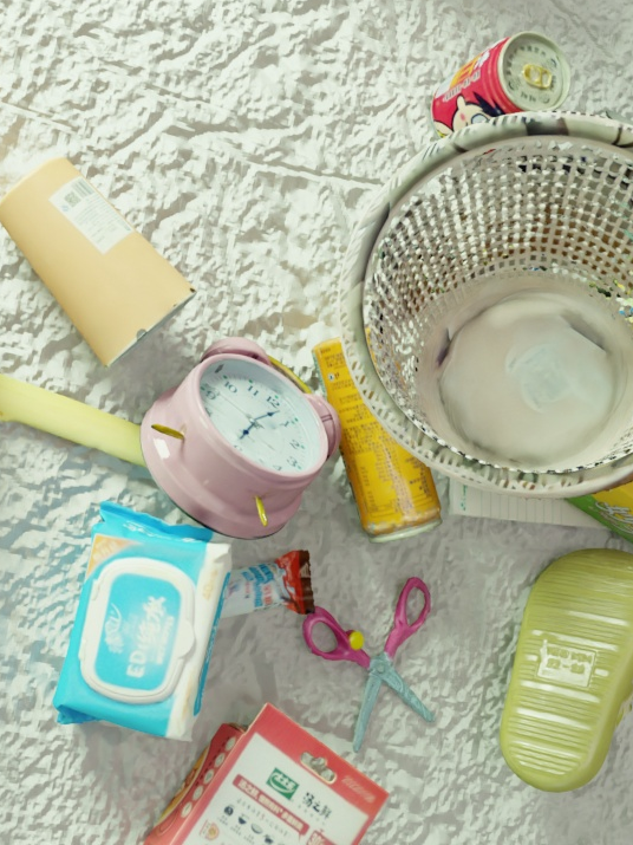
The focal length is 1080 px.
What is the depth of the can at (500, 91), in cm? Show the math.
Edges: (431, 103), (570, 69)
Real size across the line of sight ≈ 10.6 cm
Size in the image = √((570 - 431)² + (103 - 69)²) = 143 px
Depth = focal length · real size / size in the image = 1080 · 10.6 / 143 = 80.1 cm
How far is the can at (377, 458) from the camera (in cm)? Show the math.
Edges: (337, 338), (402, 538)
Real size across the line of sight ≈ 14.8 cm
Size in the image = √((402 - 337)² + (538 - 338)²) = 210 px
Depth = focal length · real size / size in the image = 1080 · 14.8 / 210 = 76.1 cm
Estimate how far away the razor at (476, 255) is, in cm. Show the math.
Edges: (369, 262), (562, 262)
Real size across the line of sight ≈ 14.7 cm
Size in the image = 562 - 369 = 193 px
Depth = focal length · real size / size in the image = 1080 · 14.7 / 193 = 82.3 cm
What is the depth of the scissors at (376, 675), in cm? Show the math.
Edges: (307, 613), (359, 749)
Real size across the line of sight ≈ 10.4 cm
Size in the image = √((359 - 307)² + (749 - 613)²) = 146 px
Depth = focal length · real size / size in the image = 1080 · 10.4 / 146 = 76.9 cm
